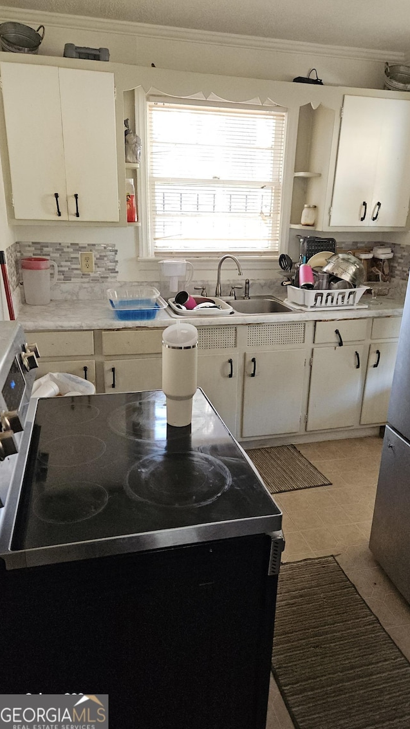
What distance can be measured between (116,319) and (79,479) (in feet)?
5.68

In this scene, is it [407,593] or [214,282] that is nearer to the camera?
[407,593]

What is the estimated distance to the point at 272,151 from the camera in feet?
11.0

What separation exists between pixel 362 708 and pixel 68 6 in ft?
11.5

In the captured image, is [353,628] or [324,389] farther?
[324,389]

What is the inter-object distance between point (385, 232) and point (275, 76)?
1.37 metres

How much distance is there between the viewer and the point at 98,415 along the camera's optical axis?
1.49m

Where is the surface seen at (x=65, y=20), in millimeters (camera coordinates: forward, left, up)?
(2782, 806, 1995)

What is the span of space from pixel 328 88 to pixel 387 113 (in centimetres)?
45

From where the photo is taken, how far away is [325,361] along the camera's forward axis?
10.4 feet

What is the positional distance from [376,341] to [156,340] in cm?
151

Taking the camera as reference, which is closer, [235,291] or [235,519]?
[235,519]

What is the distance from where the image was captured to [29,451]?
1276 mm

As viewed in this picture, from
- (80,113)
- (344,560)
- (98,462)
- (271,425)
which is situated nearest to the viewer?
(98,462)

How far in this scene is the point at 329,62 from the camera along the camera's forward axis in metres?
3.30

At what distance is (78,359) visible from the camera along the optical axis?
2744 millimetres

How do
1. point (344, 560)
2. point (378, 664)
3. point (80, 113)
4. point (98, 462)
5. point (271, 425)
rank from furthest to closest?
point (271, 425), point (80, 113), point (344, 560), point (378, 664), point (98, 462)

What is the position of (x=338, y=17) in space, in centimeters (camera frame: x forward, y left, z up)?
(274, -76, 198)

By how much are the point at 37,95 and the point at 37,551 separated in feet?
8.28

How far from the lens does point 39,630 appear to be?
0.95m

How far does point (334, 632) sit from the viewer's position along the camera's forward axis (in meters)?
1.87

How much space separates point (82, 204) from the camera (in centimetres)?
280

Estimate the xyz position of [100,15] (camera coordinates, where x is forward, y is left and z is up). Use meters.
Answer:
(2.78, 0.61, 2.02)
